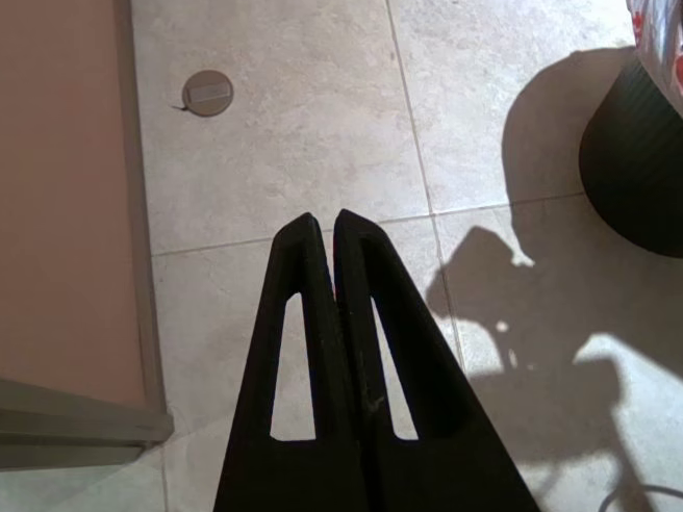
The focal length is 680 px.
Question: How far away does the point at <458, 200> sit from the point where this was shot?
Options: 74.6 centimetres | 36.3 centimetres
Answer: 74.6 centimetres

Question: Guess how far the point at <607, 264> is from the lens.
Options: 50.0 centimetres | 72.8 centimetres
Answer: 72.8 centimetres

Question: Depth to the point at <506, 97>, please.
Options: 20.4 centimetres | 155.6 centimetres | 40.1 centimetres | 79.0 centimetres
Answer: 79.0 centimetres

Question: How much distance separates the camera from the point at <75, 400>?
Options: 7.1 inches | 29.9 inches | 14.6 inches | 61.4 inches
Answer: 14.6 inches

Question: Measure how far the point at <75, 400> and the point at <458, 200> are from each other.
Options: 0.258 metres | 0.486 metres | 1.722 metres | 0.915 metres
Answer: 0.486 metres

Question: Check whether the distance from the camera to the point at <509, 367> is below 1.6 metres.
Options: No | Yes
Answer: Yes

